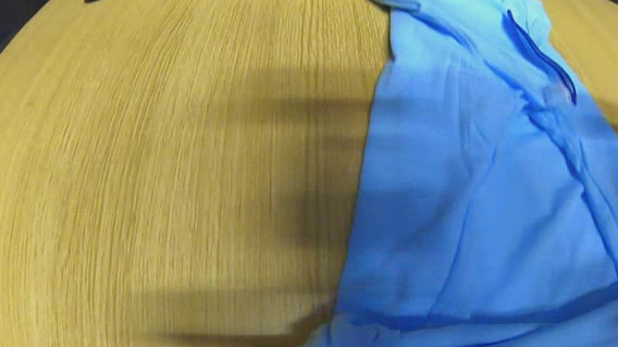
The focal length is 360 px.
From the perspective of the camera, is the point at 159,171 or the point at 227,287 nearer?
the point at 227,287

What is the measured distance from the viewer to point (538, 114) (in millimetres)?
236

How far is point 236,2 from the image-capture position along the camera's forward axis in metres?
0.335

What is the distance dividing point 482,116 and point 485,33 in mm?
136

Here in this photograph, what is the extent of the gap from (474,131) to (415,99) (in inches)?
1.99

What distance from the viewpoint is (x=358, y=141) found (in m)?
0.229

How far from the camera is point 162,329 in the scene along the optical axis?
0.167 m

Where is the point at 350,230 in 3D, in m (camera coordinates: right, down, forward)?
(0.024, 0.037, 0.196)

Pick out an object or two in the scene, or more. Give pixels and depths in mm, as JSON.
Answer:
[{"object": "shirt", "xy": [490, 203], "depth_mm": 199}, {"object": "desk", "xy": [141, 214], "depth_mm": 204}]

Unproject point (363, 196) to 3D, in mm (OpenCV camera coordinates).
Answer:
(33, 15, 206)

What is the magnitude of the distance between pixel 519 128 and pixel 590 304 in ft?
0.514

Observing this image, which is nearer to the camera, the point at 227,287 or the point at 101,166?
the point at 227,287

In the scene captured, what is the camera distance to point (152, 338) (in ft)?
0.537

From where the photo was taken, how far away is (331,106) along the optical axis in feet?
0.806

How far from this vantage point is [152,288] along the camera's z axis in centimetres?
17.9

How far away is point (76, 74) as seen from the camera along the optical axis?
291 millimetres

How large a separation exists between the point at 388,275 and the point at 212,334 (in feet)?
0.344
